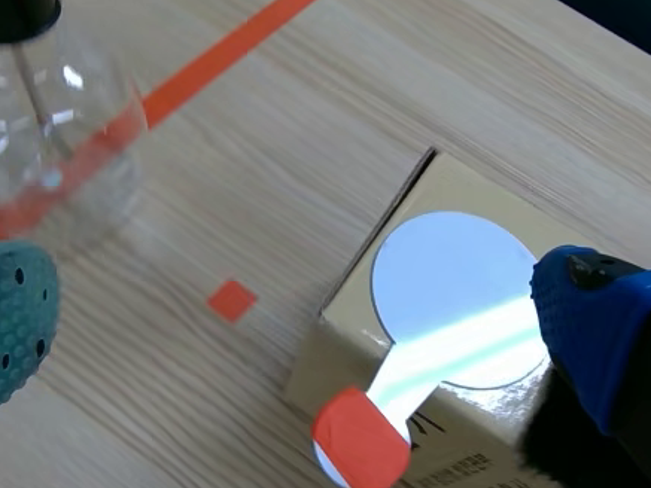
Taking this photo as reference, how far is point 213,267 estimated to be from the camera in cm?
31.1

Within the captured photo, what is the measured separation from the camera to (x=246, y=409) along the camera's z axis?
10.90 inches

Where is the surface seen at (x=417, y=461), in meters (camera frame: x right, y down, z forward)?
(0.038, 0.090, 0.236)

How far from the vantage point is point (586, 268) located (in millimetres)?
95

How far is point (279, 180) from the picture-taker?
34.6cm

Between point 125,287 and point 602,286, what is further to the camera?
point 125,287

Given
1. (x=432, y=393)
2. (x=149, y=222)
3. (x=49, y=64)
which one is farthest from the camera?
(x=149, y=222)

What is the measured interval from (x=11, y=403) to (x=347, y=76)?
27.7 cm

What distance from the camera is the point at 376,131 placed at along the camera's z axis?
1.238 feet

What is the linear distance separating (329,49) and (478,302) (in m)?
0.261

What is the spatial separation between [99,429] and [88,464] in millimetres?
15

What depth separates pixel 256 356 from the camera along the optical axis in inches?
11.44

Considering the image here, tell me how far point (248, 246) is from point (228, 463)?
114 millimetres

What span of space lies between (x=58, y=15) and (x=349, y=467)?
0.195 m

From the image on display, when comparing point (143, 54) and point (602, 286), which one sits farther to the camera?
point (143, 54)

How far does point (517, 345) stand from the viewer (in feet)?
0.655

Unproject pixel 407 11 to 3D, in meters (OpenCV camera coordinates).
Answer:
(0.063, -0.178, 0.444)

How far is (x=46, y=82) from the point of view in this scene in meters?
0.234

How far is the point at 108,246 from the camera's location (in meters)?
0.308

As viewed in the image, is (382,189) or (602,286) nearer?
(602,286)

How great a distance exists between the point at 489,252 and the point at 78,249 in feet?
0.679

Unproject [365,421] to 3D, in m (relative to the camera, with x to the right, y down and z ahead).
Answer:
(0.012, 0.054, 0.177)

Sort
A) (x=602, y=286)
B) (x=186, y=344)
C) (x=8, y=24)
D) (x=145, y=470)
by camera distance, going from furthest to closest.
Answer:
(x=186, y=344) → (x=145, y=470) → (x=8, y=24) → (x=602, y=286)
